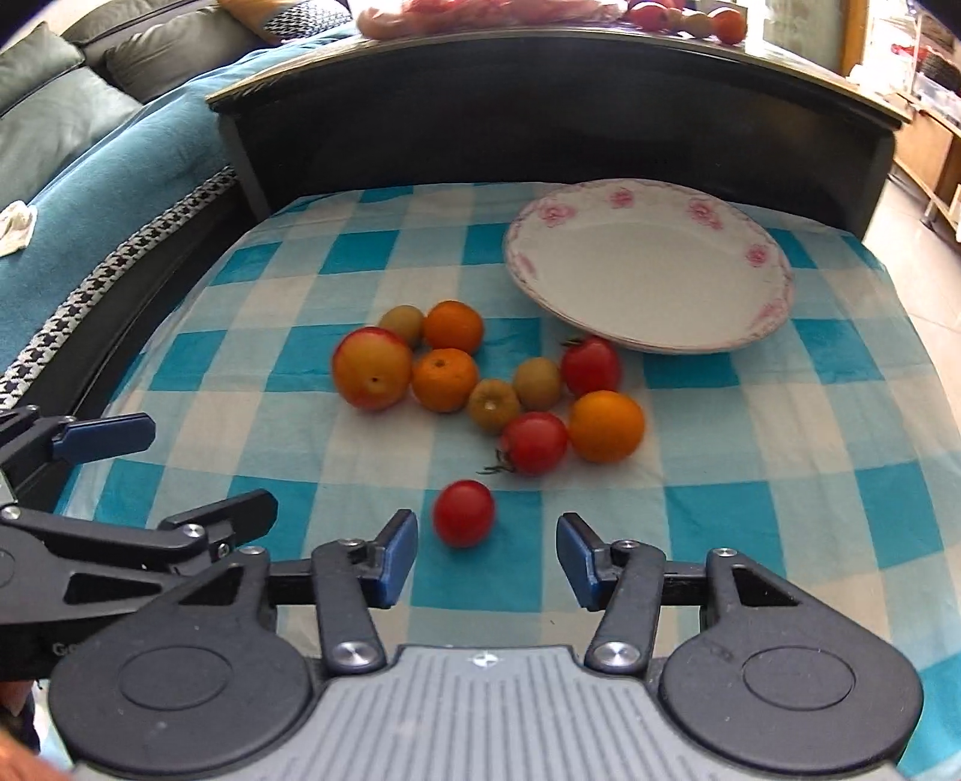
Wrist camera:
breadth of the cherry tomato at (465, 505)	0.026 m.
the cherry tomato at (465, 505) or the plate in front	The cherry tomato.
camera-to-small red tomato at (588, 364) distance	0.204 m.
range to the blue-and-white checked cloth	0.186 m.
